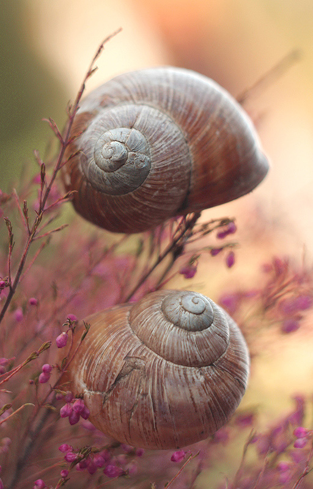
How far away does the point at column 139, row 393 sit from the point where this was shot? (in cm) 9.1 cm
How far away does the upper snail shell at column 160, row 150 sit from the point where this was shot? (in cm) 9.9 cm
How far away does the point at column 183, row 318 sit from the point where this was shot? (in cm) 9.3 cm
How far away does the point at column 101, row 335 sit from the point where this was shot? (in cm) 9.7 cm
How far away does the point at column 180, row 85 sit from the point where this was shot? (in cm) 10.3 cm
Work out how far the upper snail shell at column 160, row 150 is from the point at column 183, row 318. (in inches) 1.2 in
